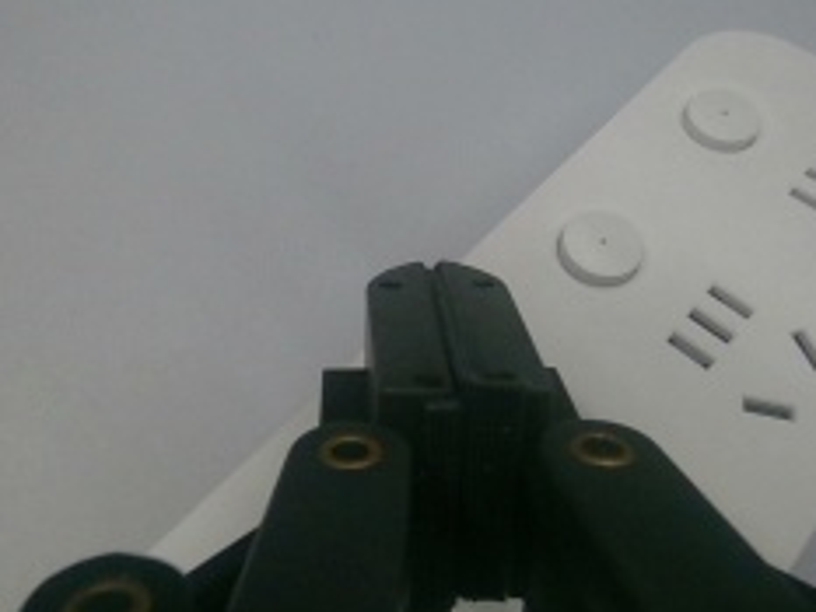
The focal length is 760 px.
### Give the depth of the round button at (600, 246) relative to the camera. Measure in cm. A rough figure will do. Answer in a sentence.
The z-distance from the camera to the round button at (600, 246) is 13 cm.

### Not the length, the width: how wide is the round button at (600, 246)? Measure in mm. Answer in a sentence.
The width across the round button at (600, 246) works out to 14 mm.

